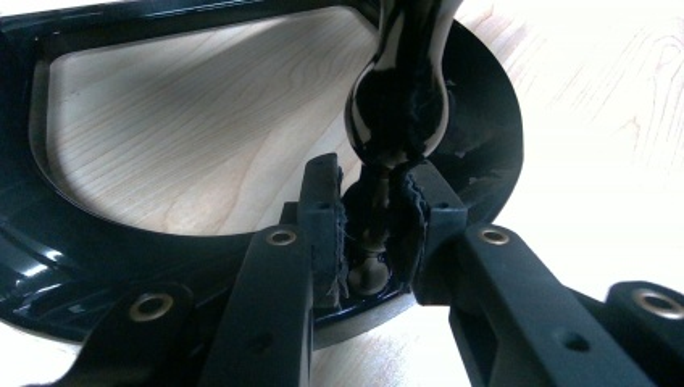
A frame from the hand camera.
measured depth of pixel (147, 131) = 16.7 cm
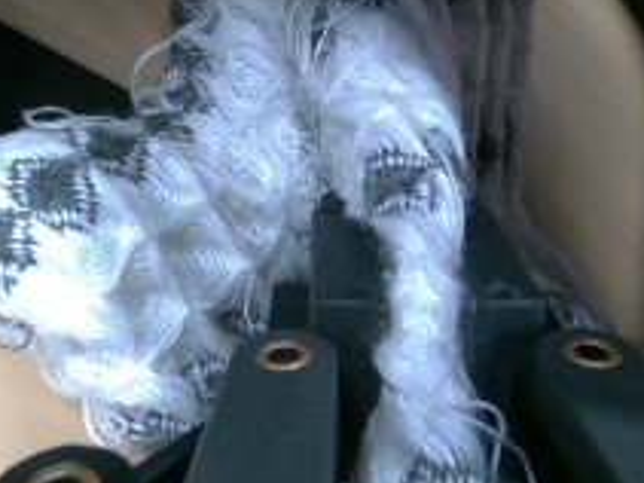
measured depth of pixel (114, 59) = 13.4 cm
